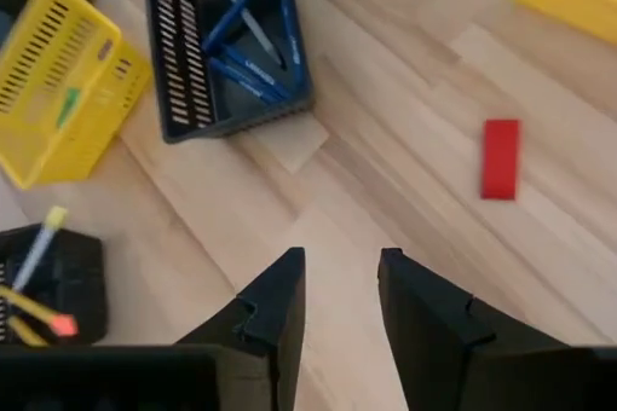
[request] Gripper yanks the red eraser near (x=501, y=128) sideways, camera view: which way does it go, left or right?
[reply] left
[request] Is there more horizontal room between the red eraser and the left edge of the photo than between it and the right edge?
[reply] yes
